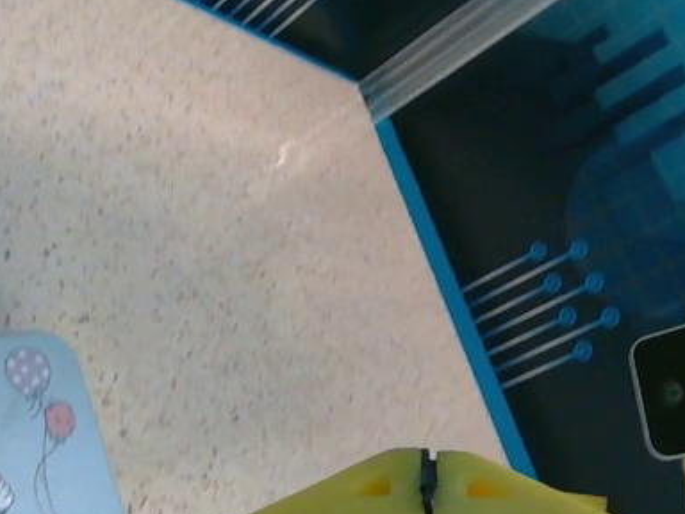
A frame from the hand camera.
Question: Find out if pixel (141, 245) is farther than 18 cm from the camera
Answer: yep

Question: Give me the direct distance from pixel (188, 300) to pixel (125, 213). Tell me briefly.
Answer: Just about 6.3 cm.

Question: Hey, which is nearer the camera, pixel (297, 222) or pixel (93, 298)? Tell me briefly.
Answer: Pixel (93, 298) is the nearer one.

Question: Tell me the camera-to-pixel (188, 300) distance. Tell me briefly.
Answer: Roughly 42.7 cm.

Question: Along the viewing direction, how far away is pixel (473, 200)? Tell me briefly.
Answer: The depth is 75.5 cm.

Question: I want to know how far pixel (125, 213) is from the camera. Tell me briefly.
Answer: The depth is 42.4 cm.

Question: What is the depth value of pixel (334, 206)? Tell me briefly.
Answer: Roughly 61.3 cm.

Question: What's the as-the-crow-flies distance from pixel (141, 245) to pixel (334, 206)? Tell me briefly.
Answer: Somewhere around 22.4 cm.

